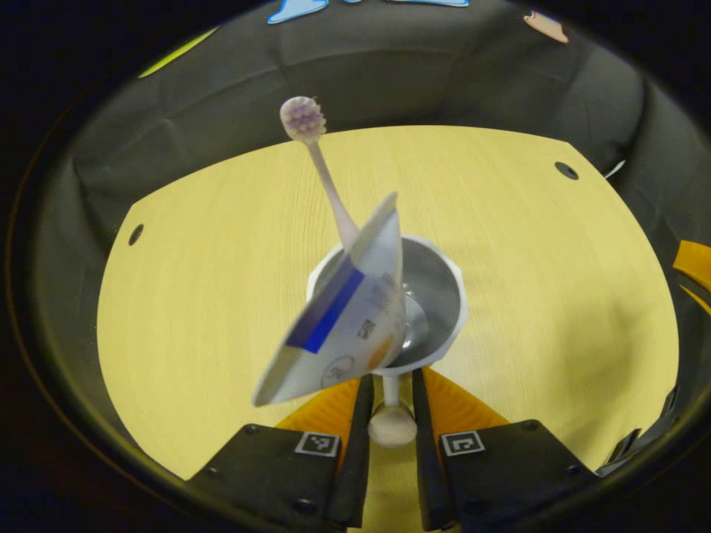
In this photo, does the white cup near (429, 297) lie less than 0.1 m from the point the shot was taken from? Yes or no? No.
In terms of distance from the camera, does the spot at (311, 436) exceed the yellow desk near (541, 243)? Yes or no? No.
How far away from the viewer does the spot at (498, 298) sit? 0.213 m.
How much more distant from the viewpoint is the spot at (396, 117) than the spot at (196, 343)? 0.137 m.
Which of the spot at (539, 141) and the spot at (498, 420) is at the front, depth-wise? The spot at (498, 420).
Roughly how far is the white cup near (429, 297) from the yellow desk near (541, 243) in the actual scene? 0.215 m.
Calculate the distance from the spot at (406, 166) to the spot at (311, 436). 0.367 m.
